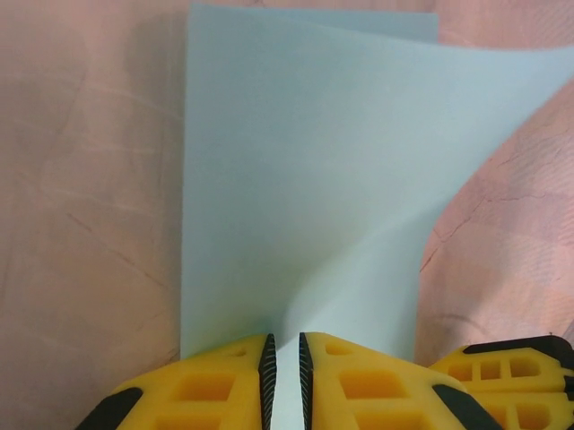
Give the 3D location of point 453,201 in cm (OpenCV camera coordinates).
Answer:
(6.8, -0.6, 13.9)

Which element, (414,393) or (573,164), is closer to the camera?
(414,393)

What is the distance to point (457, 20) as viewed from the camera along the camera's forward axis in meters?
0.109

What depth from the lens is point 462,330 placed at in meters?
0.183

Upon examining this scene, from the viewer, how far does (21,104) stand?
0.161 feet

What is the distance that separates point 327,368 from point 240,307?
0.083ft

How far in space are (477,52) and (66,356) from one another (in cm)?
14.7

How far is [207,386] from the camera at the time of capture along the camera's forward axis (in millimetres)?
71

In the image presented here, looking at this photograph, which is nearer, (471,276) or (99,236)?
(99,236)

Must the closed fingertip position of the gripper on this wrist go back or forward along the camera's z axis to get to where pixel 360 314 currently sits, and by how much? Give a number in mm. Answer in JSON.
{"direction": "forward", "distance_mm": 25}

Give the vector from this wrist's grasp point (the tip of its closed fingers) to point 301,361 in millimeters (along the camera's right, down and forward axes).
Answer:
(4, 2, -4)

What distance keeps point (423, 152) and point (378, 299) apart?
0.053m

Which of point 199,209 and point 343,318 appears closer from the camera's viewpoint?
point 199,209

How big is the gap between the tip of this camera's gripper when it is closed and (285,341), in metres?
0.004

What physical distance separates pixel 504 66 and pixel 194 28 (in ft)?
0.428

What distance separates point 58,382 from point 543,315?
35.9cm

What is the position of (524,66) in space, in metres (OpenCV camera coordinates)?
(0.103, -0.064, 0.148)

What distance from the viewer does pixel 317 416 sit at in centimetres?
6.3

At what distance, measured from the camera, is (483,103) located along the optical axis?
5.29 inches

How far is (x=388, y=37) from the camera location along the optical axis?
92 millimetres

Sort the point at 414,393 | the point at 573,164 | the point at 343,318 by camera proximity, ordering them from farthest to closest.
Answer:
the point at 573,164
the point at 343,318
the point at 414,393

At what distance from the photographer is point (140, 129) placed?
6.0 cm

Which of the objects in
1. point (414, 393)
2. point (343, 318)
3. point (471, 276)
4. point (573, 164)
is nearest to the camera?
point (414, 393)

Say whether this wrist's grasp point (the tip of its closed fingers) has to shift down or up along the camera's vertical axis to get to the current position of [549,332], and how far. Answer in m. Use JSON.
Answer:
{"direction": "down", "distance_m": 0.076}

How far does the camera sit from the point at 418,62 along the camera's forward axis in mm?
103

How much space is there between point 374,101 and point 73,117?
73mm

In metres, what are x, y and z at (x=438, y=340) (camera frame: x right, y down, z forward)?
(0.074, 0.059, 0.166)
